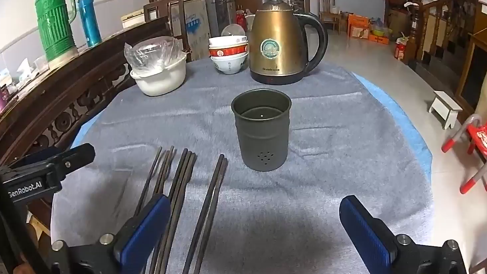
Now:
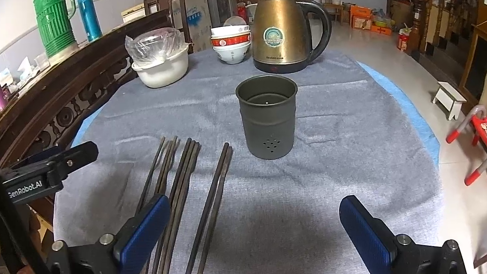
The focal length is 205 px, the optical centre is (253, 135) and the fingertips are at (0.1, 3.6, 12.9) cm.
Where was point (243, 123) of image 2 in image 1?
[238, 135]
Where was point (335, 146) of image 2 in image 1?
[327, 159]
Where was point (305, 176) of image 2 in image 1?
[297, 188]
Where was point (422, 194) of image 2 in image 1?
[412, 206]
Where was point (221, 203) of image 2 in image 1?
[215, 213]
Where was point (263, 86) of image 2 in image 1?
[258, 99]
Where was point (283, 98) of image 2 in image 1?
[277, 111]
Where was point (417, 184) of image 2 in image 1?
[408, 196]
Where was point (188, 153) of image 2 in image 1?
[184, 163]
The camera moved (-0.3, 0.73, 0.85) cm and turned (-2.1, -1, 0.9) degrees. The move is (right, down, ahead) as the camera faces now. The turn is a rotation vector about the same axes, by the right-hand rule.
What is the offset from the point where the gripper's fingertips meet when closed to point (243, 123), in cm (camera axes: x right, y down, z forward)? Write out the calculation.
Match in image 1: (238, 135)
Lens distortion: small
With the camera's turn undone = (238, 135) rotated by (2.1, 1, -0.9) degrees = (242, 128)
Parallax in y = 128 − 123 = 5 px, too small to triangulate
Depth ≈ 27.9 cm
Right of the camera = (x − centre x) × depth ÷ focal length = (243 − 253) × 27.9 ÷ 205 = -1.4 cm
Down from the camera = (y − centre y) × depth ÷ focal length = (123 − 135) × 27.9 ÷ 205 = -1.6 cm
Offset = (right, down, depth) − fingertips = (-1.4, -1.6, 27.9) − (0.1, 3.6, 12.9) = (-1.5, -5.2, 15.0) cm
Is that point where the fingertips would close? no
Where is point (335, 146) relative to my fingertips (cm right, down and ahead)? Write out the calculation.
Match in image 1: (327, 159)
Lens distortion: small
With the camera's turn undone = (327, 159) rotated by (2.1, 1, -0.9) degrees = (331, 150)
Parallax in x = 331 − 335 = -4 px, too small to triangulate
Depth ≈ 29.8 cm
Right of the camera ≈ 12.6 cm
Down from the camera ≈ 1.8 cm
Offset = (right, down, depth) − fingertips = (12.6, 1.8, 29.8) − (0.1, 3.6, 12.9) = (12.5, -1.8, 16.9) cm
Is that point where the fingertips would close? no
